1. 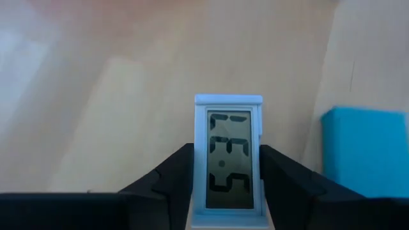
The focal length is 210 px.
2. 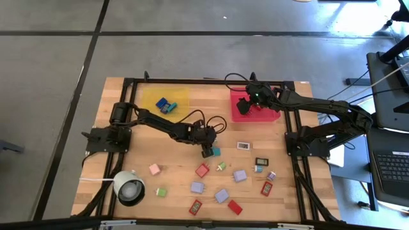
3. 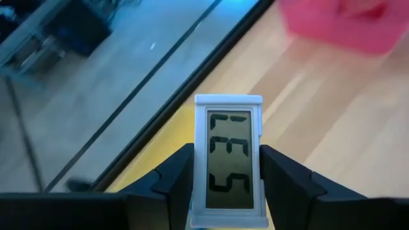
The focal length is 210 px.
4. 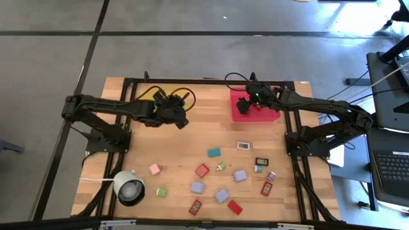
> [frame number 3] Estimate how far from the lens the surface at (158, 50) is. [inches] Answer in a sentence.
The z-distance from the camera to the surface at (158, 50) is 76.7 in.
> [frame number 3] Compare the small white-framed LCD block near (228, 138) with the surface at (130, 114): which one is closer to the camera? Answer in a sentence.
In the depth comparison of the small white-framed LCD block near (228, 138) and the surface at (130, 114), the closer one is the small white-framed LCD block near (228, 138).
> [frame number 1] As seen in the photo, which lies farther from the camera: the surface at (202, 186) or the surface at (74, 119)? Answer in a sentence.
Of the two, the surface at (202, 186) and the surface at (74, 119), the farther is the surface at (74, 119).
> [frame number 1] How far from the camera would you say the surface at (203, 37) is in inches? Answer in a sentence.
The depth of the surface at (203, 37) is 5.7 in.
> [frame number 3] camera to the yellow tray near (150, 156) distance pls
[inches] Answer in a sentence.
Looking through the camera, the yellow tray near (150, 156) is about 13.0 in away.
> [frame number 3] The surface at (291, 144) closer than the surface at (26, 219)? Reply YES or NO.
NO
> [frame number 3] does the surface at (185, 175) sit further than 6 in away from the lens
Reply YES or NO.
NO
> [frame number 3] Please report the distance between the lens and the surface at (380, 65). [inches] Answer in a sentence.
The z-distance from the camera to the surface at (380, 65) is 12.0 in.
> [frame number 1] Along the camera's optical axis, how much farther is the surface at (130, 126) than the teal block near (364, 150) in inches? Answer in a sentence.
The camera's distance to the surface at (130, 126) is greater than its distance to the teal block near (364, 150) by 1.3 in.
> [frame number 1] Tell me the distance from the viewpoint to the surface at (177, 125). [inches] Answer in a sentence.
Relative to the camera, the surface at (177, 125) sits at a depth of 5.1 in.
